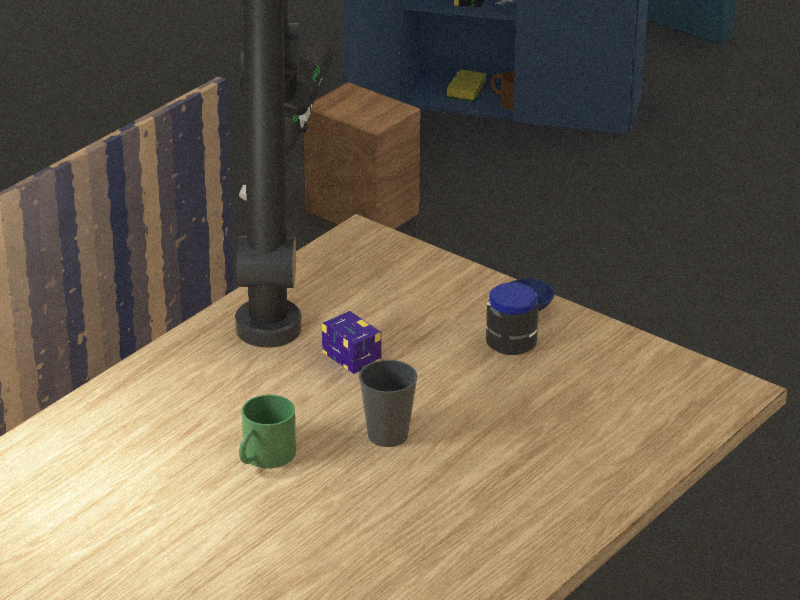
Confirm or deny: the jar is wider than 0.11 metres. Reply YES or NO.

NO

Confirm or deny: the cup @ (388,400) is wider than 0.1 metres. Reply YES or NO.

NO

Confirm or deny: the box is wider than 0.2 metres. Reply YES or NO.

NO

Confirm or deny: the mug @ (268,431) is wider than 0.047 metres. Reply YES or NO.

YES

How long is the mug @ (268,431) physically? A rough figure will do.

Around 0.1 metres

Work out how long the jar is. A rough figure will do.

Around 0.1 metres

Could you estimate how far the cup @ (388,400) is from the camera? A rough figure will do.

Around 3.5 metres

